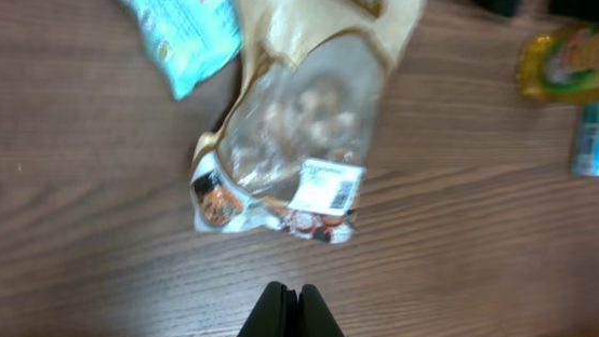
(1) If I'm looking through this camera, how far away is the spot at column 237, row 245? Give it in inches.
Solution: 10.5
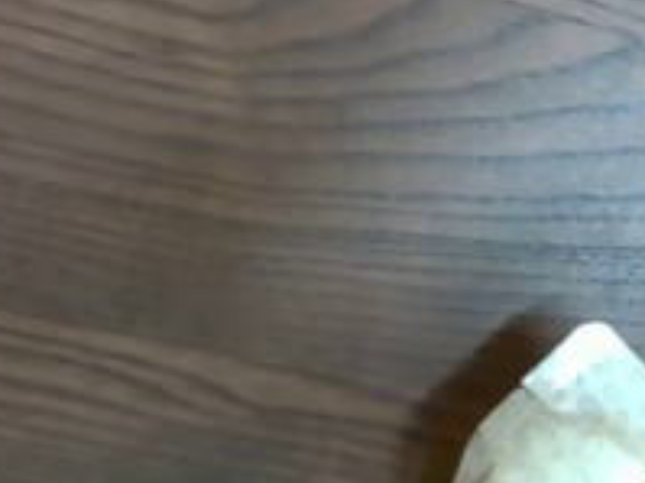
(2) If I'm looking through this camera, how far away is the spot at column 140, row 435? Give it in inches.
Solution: 13.2
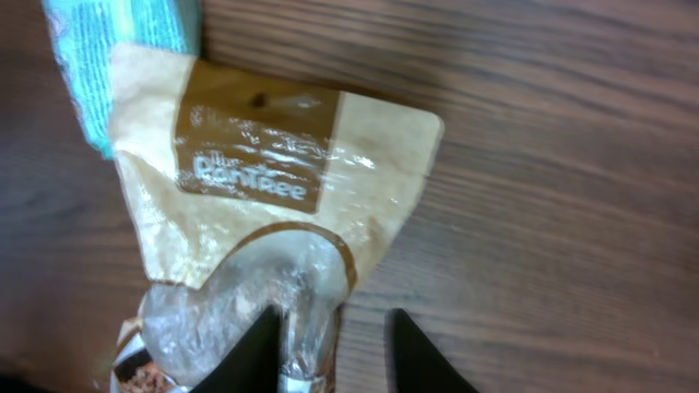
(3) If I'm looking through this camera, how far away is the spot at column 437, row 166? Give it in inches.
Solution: 7.0
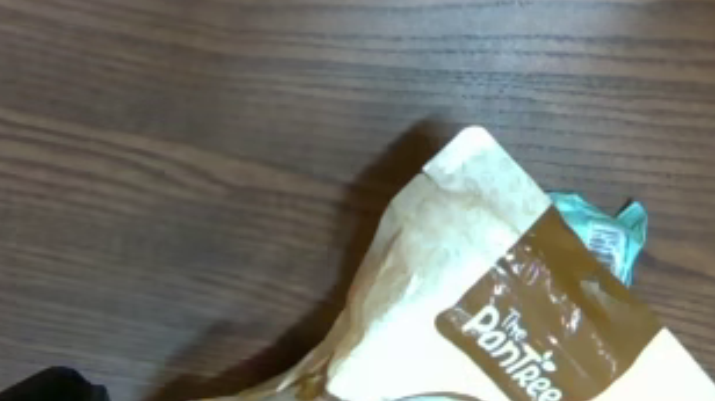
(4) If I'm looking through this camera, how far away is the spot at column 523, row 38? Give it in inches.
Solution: 12.6
